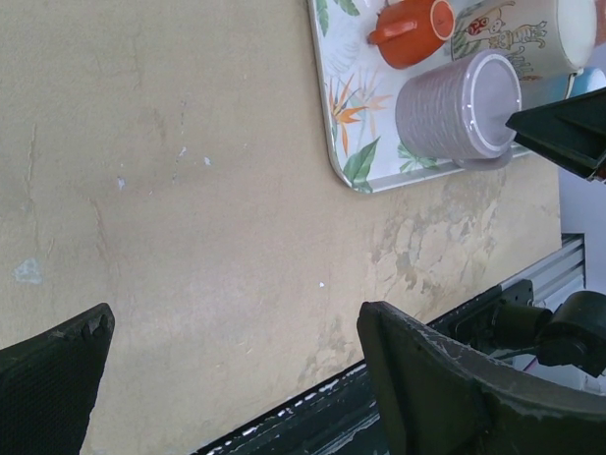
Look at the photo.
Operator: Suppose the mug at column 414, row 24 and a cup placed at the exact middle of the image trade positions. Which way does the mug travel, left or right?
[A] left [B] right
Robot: [A] left
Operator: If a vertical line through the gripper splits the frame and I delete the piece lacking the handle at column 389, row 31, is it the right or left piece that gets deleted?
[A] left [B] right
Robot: [A] left
